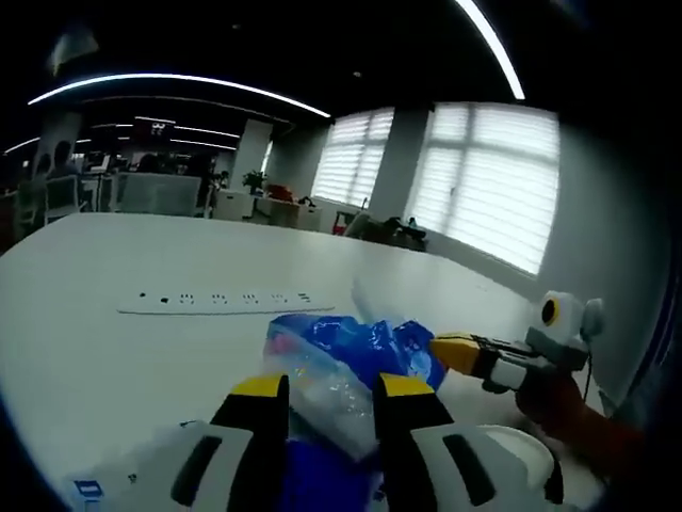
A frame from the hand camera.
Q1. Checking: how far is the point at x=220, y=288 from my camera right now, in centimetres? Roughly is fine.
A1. Estimated at 29 cm.

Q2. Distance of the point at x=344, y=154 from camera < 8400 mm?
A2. Yes.

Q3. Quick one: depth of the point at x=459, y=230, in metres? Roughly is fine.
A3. Depth: 2.16 m.

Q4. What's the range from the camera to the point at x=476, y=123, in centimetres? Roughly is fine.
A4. It's 189 cm away.

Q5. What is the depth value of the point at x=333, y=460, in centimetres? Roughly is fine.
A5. 10 cm.

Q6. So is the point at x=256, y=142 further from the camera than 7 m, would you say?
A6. No.

